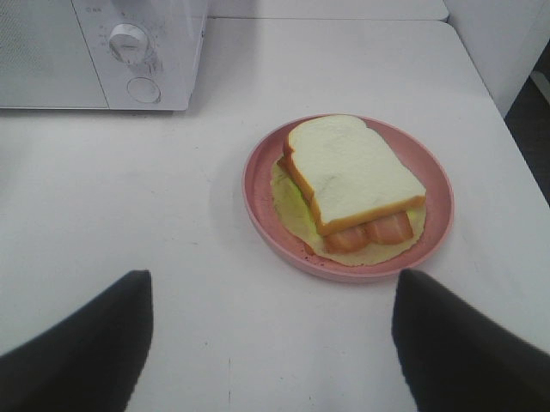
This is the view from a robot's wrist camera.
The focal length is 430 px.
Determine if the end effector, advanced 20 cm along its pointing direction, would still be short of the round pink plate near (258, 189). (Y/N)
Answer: Y
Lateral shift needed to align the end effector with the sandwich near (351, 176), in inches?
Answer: right: 3.1 in
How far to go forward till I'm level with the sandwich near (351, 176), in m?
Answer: 0.286 m
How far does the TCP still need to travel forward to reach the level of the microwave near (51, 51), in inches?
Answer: 14.9 in
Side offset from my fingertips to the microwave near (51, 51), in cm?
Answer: left: 22.4 cm
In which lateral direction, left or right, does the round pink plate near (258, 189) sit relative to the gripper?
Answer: left
